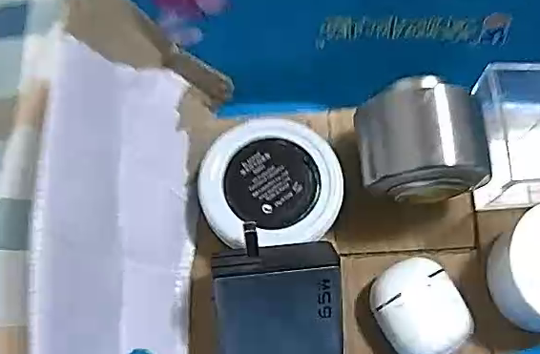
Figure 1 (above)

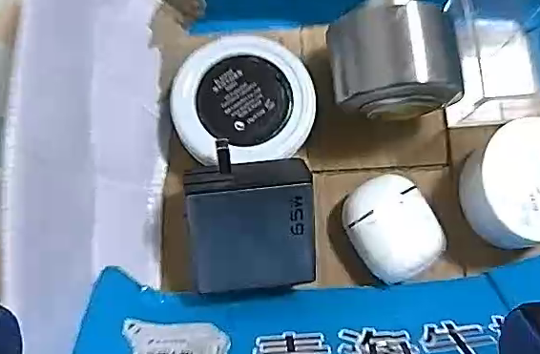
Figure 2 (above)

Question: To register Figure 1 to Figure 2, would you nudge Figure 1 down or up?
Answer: up

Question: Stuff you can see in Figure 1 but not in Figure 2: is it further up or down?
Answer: up

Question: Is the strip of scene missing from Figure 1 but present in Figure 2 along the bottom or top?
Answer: bottom

